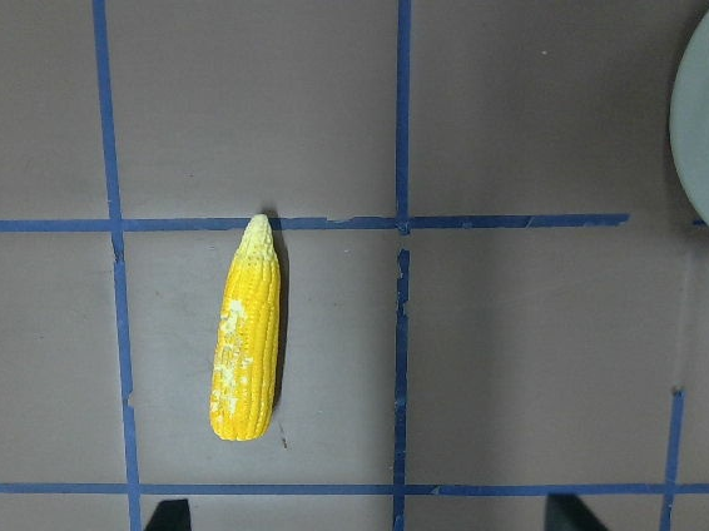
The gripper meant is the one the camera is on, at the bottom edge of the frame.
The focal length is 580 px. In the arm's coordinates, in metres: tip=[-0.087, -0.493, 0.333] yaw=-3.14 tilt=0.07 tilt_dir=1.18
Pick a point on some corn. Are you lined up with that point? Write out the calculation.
Corn: at (246, 356)
Where the gripper would land: (343, 302)
Error right in the picture ≈ -0.078 m
Error up in the picture ≈ -0.038 m
Picture right, in the arm's axes = (cos(yaw), sin(yaw)) = (cos(-3.14), sin(-3.14)) = (-1.000, -0.002)
Picture up, in the arm's axes = (-sin(yaw), cos(yaw)) = (0.002, -1.000)
Move = error right × picture right + error up × picture up = -0.078 × (-1.000, -0.002) + (-0.038) × (0.002, -1.000) = (0.078, 0.038) m
New position = tip + move = (-0.087, -0.493) + (0.078, 0.038) = (-0.009, -0.455) m
Distance to move = √(0.078² + 0.038²) = 0.087 m
Lined up (within 0.02 m)? 0.087 ≥ 0.02, so no
